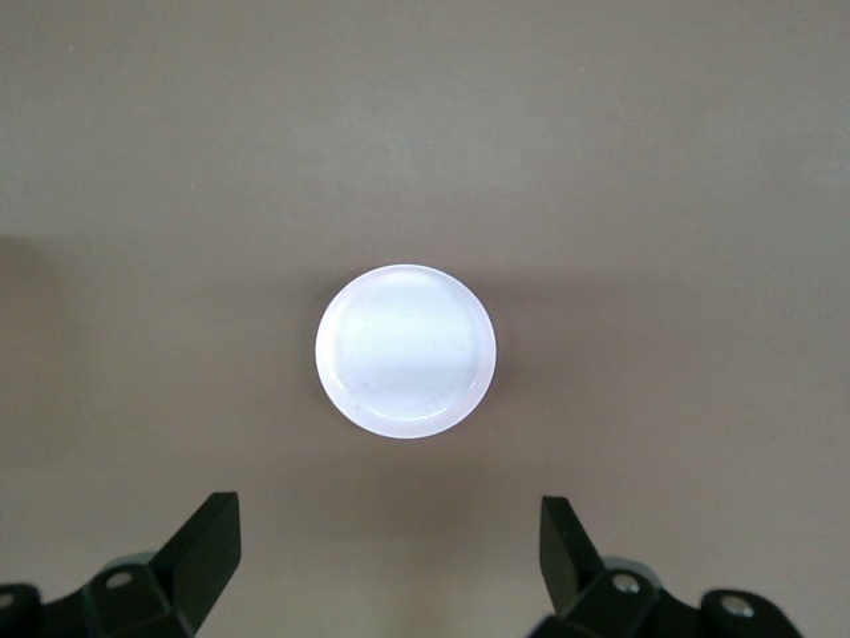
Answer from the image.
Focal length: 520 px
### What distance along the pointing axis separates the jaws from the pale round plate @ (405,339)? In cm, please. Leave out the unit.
38.1

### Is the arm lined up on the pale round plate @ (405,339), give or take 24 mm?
yes

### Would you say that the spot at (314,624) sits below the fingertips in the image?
yes

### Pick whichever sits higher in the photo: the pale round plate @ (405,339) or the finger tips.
the pale round plate @ (405,339)

